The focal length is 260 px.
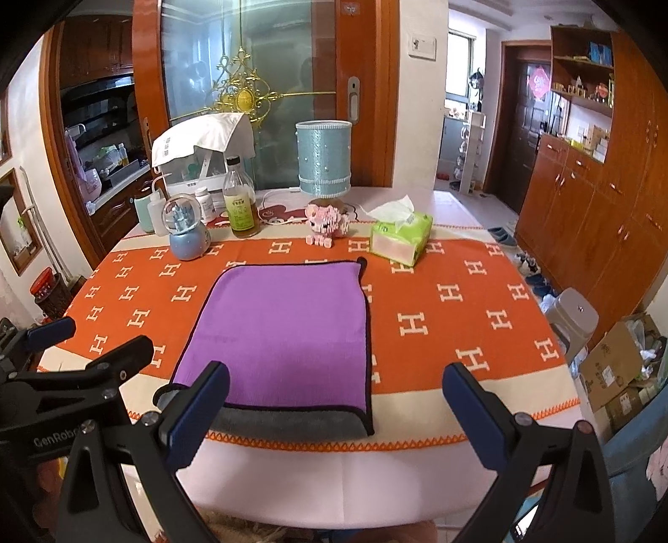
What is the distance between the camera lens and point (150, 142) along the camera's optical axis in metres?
0.75

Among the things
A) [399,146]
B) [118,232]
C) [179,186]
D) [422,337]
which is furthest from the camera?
[118,232]

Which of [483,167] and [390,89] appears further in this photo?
[483,167]

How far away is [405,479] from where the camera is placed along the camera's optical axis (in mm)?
219

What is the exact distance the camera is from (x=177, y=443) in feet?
0.21

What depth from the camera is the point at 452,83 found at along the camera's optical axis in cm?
264.5

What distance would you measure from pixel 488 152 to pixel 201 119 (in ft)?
10.57

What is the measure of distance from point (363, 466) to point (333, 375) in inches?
5.20

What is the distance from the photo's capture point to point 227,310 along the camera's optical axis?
0.42m

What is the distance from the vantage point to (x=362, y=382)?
1.056ft

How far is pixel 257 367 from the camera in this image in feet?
1.11

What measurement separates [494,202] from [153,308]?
11.132 feet

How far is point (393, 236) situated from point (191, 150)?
589 millimetres

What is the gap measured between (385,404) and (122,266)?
0.74 m

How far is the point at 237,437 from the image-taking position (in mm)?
261

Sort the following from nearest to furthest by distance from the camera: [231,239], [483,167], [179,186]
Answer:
[231,239] → [179,186] → [483,167]

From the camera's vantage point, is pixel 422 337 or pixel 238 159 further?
pixel 238 159

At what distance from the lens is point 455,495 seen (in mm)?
192

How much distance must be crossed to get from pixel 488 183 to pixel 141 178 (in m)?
3.73

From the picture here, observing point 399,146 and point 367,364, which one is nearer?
point 367,364

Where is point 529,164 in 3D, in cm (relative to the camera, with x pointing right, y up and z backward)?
(217.6, 124.8, -209.8)

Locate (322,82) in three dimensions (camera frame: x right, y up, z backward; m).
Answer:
(-0.037, 0.607, -0.668)

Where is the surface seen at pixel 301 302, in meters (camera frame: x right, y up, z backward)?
(-0.056, -0.052, -0.436)
